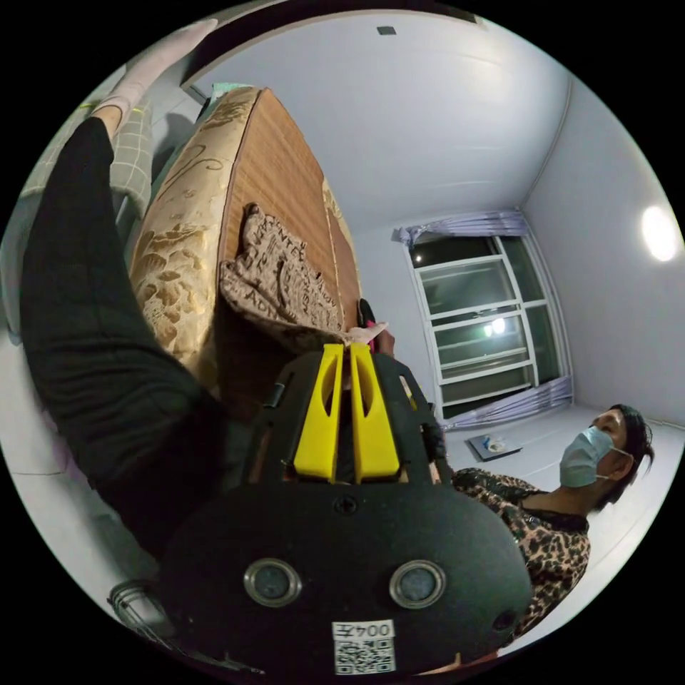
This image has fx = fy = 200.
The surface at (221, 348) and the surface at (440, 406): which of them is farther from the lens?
The surface at (440, 406)

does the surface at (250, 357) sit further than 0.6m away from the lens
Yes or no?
No

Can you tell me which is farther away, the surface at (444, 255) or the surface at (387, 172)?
The surface at (444, 255)

